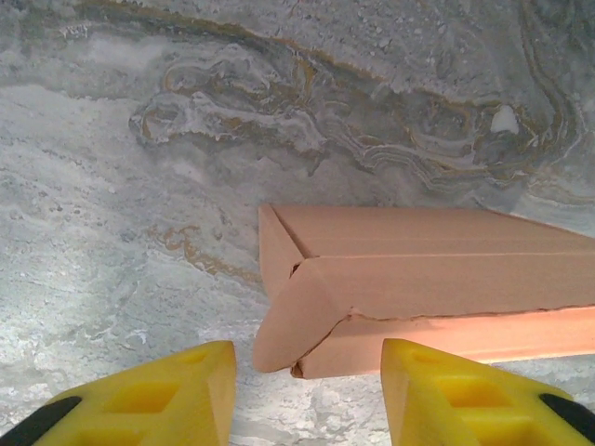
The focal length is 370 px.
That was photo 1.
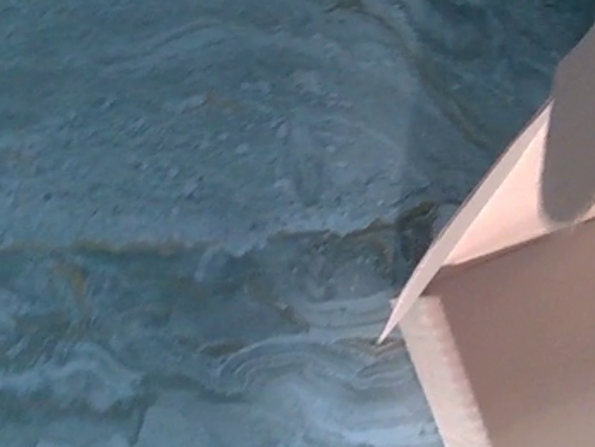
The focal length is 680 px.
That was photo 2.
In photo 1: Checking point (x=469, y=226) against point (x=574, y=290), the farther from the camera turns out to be point (x=469, y=226).
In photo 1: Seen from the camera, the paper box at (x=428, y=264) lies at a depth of 13.1 cm.
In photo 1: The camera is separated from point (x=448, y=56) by 21.9 cm.
